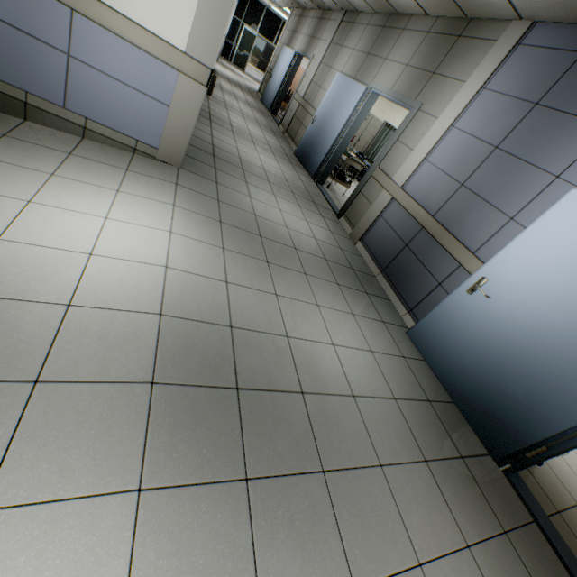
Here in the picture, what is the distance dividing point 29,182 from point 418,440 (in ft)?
12.4

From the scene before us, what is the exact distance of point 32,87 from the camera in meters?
2.86

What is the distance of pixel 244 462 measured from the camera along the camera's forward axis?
1.53 m

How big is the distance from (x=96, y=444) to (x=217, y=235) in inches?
82.7

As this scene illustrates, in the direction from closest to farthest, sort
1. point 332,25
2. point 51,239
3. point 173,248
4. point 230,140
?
point 51,239, point 173,248, point 230,140, point 332,25

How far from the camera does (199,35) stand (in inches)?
112

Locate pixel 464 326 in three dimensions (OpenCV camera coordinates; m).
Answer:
(1.82, 0.40, 2.98)

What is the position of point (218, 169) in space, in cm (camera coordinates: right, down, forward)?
(-104, -178, 430)

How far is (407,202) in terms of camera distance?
13.7 ft

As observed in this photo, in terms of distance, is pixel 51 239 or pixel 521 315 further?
pixel 521 315

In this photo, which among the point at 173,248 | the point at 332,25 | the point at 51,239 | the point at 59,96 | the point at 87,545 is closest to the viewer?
the point at 87,545

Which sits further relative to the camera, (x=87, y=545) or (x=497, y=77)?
(x=497, y=77)

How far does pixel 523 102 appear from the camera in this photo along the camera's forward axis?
319 cm

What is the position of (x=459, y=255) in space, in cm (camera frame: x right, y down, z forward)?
(198, -38, 335)

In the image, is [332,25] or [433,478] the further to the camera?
[332,25]

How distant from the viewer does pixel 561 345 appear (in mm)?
2352

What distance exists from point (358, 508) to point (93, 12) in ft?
14.4

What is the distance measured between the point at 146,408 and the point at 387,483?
1.58 m

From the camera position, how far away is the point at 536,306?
2523 mm

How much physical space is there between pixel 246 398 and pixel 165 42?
3369 mm

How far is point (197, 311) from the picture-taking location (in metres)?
2.11

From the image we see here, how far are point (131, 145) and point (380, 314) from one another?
3605mm

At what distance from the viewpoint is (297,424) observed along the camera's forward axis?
186cm
